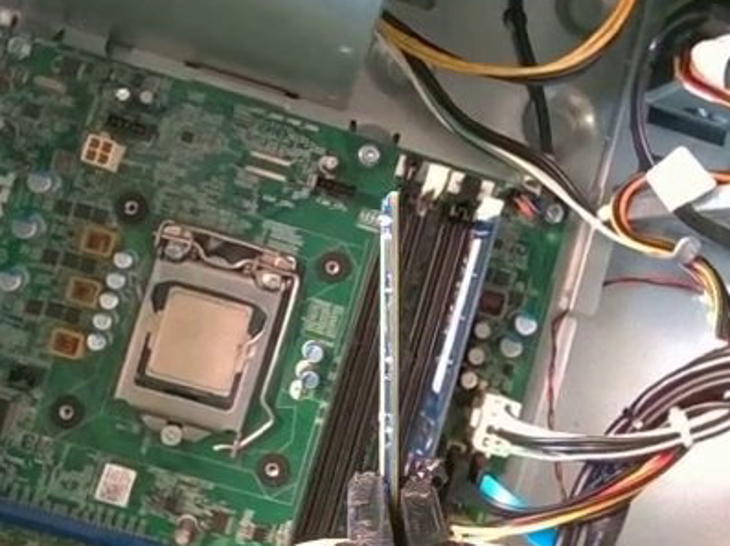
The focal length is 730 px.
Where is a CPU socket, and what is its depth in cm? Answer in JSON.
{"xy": [217, 300], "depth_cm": 25.6}
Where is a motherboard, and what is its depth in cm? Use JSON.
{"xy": [91, 385], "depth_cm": 25.7}
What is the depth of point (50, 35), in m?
0.27
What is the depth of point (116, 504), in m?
0.26
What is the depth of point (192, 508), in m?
0.26
